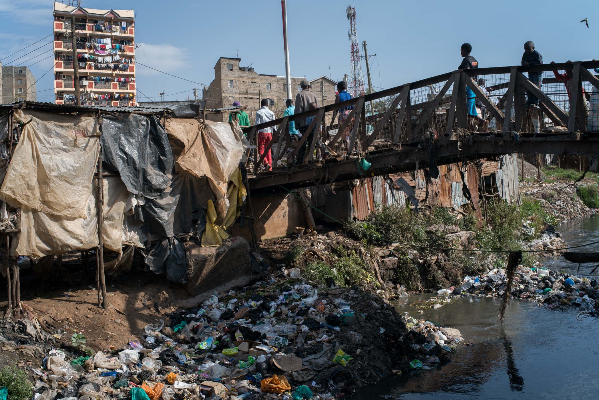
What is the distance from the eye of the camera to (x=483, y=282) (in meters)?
10.9

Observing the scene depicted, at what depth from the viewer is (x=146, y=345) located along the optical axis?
7.15 metres

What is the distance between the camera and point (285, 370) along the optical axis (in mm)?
6216

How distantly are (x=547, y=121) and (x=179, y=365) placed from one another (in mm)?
6153

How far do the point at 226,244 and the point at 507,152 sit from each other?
5053mm

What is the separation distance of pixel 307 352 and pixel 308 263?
3.23m

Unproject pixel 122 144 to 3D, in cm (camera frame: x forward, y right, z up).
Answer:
(791, -284, 89)

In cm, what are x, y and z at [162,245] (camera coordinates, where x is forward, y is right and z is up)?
(848, -236, -78)

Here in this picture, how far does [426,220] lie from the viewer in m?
12.9

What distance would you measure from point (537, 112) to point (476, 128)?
2.66ft

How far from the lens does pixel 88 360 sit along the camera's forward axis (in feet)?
20.6

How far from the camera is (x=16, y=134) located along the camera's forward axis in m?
6.91

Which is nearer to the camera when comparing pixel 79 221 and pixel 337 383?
pixel 337 383

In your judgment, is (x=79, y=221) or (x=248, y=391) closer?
(x=248, y=391)

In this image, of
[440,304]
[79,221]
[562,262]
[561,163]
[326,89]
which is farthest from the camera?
[326,89]

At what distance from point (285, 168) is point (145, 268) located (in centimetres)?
315

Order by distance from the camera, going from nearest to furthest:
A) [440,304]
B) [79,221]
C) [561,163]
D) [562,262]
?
[79,221], [440,304], [562,262], [561,163]

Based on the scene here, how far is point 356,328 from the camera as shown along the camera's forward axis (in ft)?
23.2

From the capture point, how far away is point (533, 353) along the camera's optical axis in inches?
287

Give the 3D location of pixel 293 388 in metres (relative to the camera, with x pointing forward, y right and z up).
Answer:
(6.01, -0.08, -2.30)

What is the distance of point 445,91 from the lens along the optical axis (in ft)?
22.6

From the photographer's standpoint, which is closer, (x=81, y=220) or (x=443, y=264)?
(x=81, y=220)

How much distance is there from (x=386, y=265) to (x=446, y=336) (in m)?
3.32
